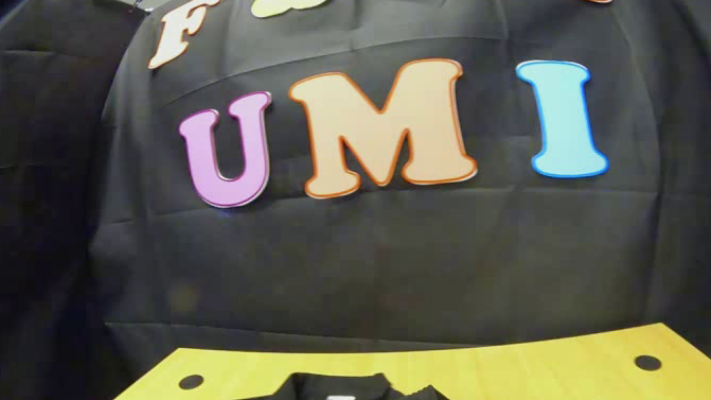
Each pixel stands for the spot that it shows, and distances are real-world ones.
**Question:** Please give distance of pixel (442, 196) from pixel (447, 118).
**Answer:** Around 192 mm.

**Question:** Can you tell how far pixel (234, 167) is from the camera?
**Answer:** Around 857 mm.

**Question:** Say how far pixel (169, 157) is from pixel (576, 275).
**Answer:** Around 1093 mm.

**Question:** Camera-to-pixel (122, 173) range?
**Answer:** Around 974 mm.

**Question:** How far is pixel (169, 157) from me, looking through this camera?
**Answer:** Around 914 mm.

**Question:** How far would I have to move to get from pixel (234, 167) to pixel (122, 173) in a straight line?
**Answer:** Around 477 mm.

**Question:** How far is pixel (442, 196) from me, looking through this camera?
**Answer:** Around 712 mm.

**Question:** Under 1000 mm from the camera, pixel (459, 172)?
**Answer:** Yes.

